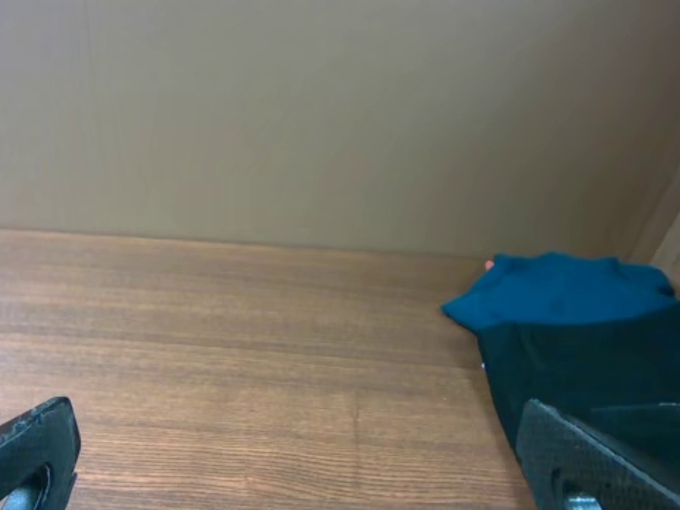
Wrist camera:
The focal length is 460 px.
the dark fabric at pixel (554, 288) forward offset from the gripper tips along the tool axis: 33.9cm
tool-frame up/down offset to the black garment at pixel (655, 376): 17.9cm down
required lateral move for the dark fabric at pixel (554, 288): right
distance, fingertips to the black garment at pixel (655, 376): 41.1cm
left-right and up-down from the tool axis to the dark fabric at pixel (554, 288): 24.8cm right, then 15.4cm down
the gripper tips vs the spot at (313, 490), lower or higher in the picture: higher
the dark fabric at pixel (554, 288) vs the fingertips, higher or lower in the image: higher
